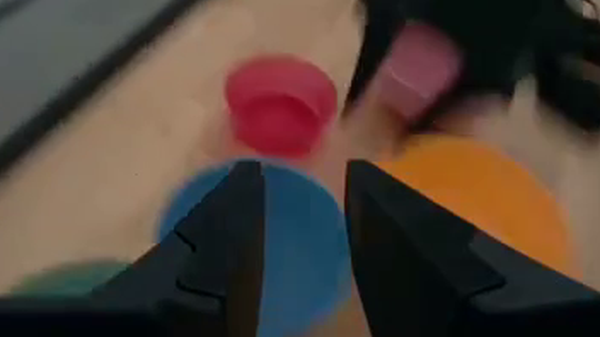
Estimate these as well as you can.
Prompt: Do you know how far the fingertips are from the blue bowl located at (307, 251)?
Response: Approximately 37.9 centimetres

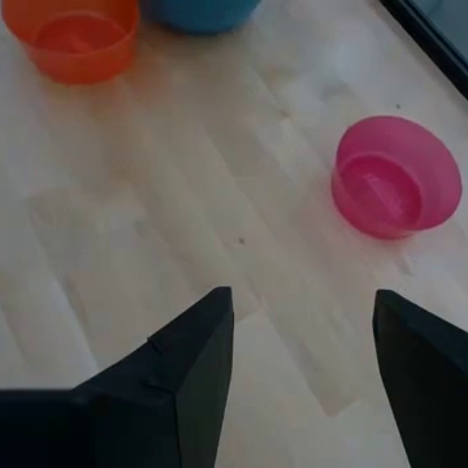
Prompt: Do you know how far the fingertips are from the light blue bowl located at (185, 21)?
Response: Approximately 39.9 centimetres

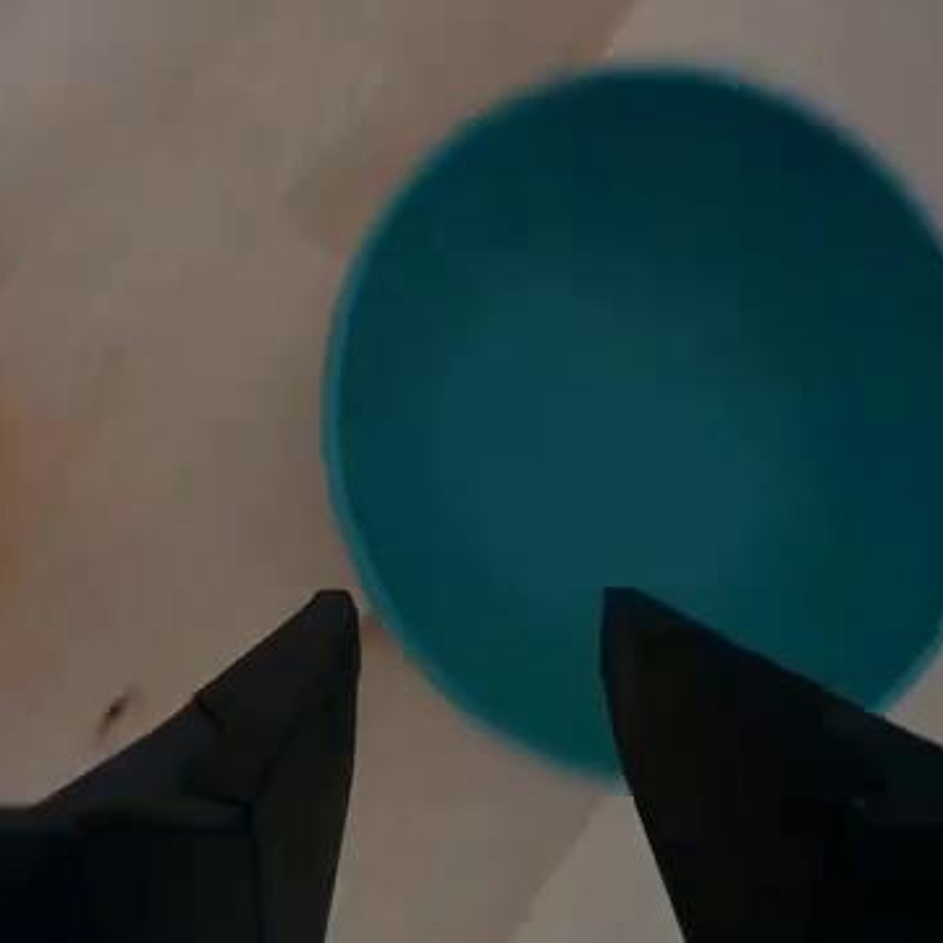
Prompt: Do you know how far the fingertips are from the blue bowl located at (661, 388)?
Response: Approximately 14.3 centimetres

